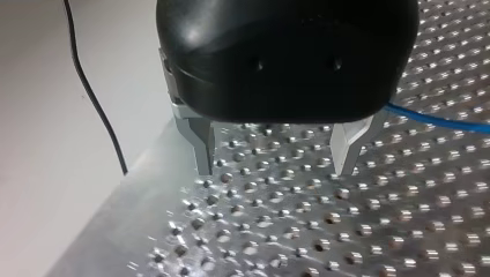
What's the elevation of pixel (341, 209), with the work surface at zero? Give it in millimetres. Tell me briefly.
It's 0 millimetres up.
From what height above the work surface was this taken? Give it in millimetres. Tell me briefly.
The camera is at 218 millimetres.
